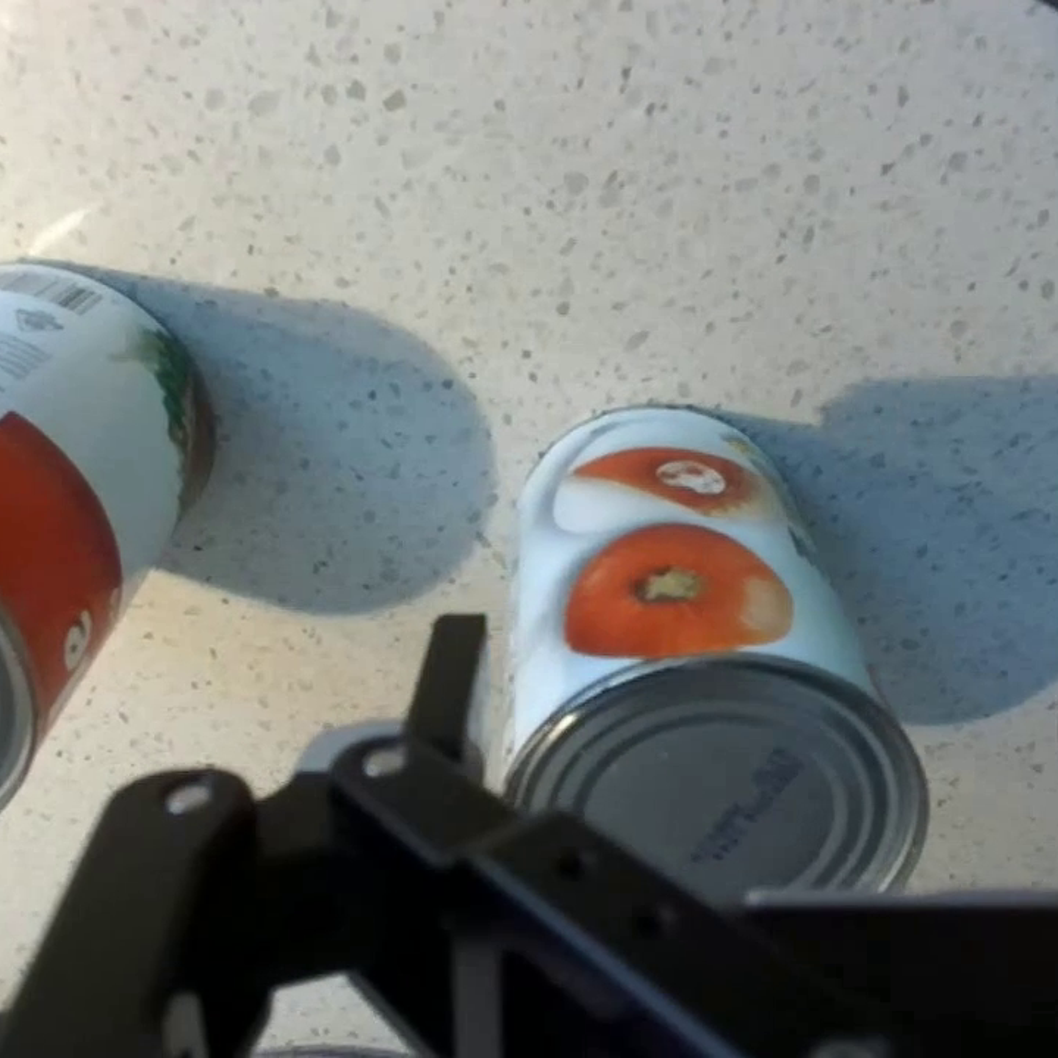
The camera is 25.0 cm above the countertop.
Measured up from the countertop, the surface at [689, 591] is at 8.9 cm.
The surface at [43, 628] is 10.2 cm above the countertop.
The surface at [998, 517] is 0.0 cm above the countertop.
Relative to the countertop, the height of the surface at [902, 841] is 11.0 cm.
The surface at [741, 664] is 10.7 cm above the countertop.
